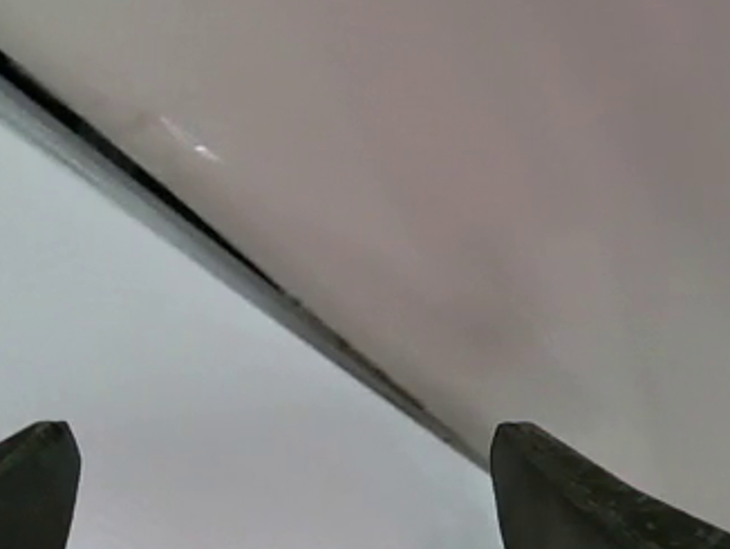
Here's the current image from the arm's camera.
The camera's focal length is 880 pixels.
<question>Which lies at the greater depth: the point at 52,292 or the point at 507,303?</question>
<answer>The point at 507,303.</answer>
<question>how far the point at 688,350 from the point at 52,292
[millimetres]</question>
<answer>363 mm or so.</answer>
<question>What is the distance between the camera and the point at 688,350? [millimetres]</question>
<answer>Around 528 mm.</answer>
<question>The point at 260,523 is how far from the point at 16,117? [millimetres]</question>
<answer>Approximately 227 mm.</answer>
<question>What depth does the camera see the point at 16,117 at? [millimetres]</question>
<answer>Close to 390 mm.</answer>
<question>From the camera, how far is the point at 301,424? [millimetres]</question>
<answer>Around 484 mm.</answer>
